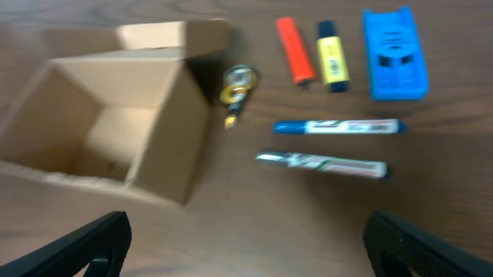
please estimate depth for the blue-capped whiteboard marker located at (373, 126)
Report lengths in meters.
0.269 m
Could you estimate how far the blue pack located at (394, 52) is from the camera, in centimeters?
28.9 cm
